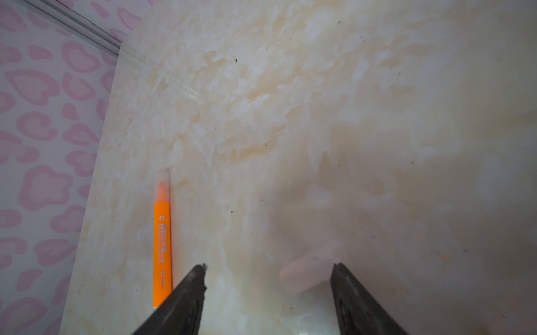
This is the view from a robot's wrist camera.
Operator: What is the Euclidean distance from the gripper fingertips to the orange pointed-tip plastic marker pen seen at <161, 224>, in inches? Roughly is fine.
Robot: 6 inches
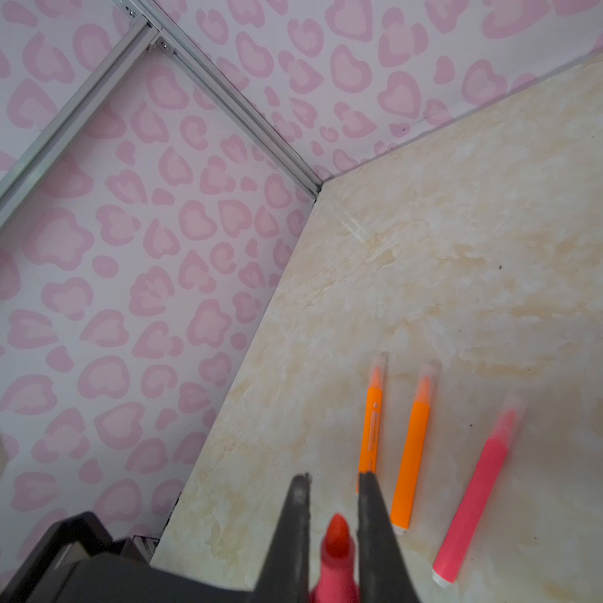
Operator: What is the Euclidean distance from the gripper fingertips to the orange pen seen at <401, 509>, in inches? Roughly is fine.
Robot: 8 inches
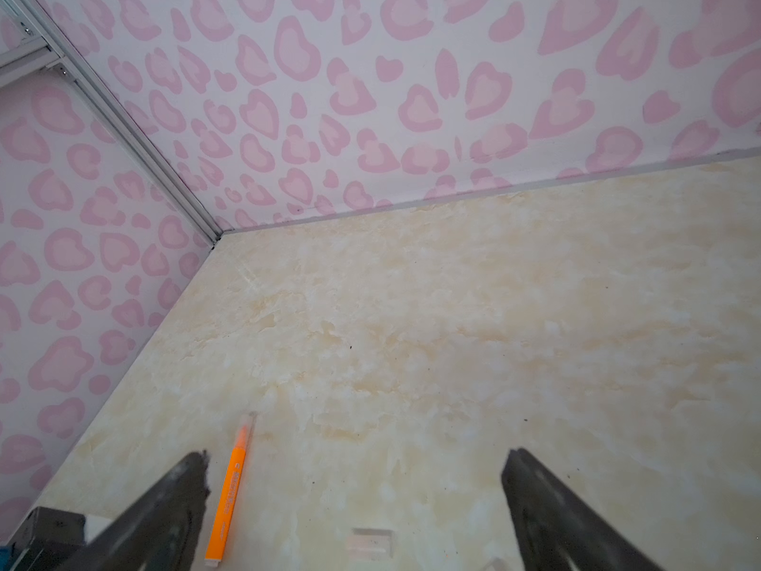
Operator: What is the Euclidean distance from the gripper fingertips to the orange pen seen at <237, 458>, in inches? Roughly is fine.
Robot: 13 inches
